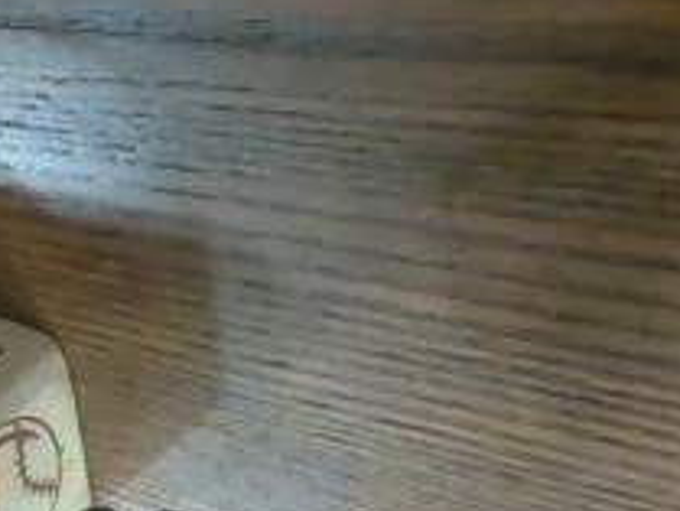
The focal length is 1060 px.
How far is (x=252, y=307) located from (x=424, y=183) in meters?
0.026

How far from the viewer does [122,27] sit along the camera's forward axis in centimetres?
10.0

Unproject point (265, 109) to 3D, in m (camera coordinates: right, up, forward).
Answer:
(-0.007, 0.014, 0.098)

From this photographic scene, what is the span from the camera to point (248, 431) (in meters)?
0.120

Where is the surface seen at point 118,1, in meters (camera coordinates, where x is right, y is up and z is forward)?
(-0.021, 0.025, 0.099)

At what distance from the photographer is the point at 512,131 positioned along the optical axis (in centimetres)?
8.9

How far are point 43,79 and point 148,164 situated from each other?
1.5 cm

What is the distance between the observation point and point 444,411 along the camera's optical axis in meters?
0.106

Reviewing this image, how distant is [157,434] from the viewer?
12.7cm

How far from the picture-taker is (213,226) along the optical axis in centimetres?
10.8

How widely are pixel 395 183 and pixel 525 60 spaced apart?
0.055 ft

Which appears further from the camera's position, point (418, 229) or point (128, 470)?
point (128, 470)

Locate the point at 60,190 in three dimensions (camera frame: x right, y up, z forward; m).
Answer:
(-0.031, 0.007, 0.115)

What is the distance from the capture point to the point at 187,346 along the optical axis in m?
0.118

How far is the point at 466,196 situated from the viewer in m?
0.094

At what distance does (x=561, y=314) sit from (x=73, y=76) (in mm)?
52

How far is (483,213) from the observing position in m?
0.094

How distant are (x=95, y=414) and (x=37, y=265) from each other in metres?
0.021
